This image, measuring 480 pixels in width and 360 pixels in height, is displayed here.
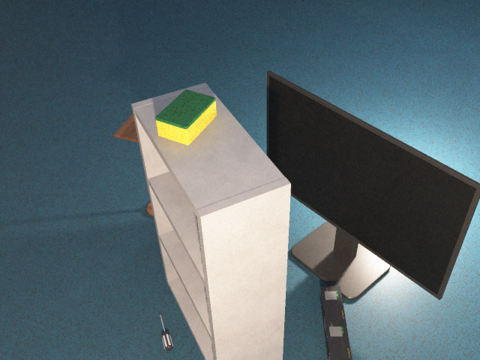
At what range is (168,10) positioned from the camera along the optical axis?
8.287 ft

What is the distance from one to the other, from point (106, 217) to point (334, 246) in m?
0.645

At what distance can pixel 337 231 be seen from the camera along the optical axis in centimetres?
135.7

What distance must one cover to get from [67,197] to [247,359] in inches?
31.26

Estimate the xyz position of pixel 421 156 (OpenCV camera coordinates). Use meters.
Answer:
(0.343, -0.045, 1.016)

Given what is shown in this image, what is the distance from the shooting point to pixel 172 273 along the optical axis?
1328 millimetres

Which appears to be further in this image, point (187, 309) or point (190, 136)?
point (187, 309)

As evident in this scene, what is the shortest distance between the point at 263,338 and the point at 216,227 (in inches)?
15.00

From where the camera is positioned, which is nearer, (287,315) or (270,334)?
(270,334)

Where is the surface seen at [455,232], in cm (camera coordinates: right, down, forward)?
(41.9, 10.3, 104.1)

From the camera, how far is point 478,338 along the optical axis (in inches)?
48.01

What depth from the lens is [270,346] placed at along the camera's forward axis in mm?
1119

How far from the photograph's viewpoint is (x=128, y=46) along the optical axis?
2.279 meters

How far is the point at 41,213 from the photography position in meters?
1.557

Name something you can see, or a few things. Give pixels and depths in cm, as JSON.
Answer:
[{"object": "sponge", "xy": [186, 117], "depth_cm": 89.4}]

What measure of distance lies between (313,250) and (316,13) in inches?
56.23

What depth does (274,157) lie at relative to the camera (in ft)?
4.591

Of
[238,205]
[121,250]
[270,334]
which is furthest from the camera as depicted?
[121,250]
